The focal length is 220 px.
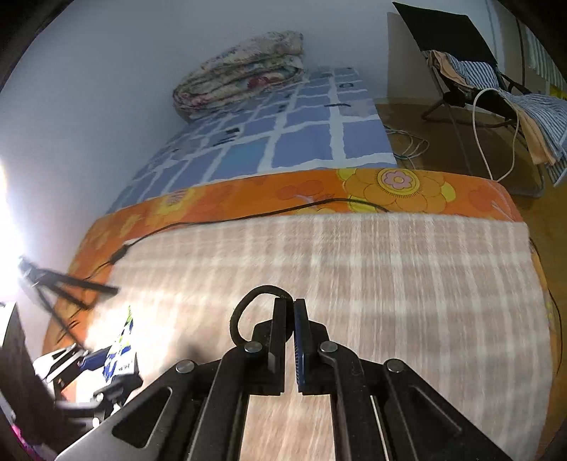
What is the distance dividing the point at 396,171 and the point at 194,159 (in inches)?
21.91

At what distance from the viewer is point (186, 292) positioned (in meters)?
0.24

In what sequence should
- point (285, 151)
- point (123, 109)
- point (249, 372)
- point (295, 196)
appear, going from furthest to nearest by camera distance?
point (123, 109) > point (285, 151) > point (295, 196) > point (249, 372)

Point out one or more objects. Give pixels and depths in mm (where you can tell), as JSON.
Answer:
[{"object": "orange flowered sheet", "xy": [354, 192], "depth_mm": 273}, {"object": "blanket", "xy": [390, 266], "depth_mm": 188}, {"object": "black tripod", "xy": [53, 284]}, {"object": "black cable", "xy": [220, 220]}, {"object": "folded quilt", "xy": [241, 75], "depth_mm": 821}, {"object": "thin black ring", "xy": [245, 312]}]

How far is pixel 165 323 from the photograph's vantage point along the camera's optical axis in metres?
0.22

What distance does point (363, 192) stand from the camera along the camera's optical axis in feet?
0.88

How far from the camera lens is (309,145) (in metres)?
0.41

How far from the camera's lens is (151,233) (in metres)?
0.33

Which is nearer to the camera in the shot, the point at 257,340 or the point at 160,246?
the point at 257,340

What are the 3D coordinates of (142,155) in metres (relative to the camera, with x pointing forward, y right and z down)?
(0.832, -0.702, -0.443)

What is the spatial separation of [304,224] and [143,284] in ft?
0.81

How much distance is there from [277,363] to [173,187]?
566mm

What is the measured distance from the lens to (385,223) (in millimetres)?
212

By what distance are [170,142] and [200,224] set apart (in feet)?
2.95

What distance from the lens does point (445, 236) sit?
184mm

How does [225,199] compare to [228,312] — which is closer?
[228,312]

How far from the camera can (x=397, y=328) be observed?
155 millimetres

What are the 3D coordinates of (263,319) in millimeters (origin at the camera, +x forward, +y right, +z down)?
(194, -20, 68)
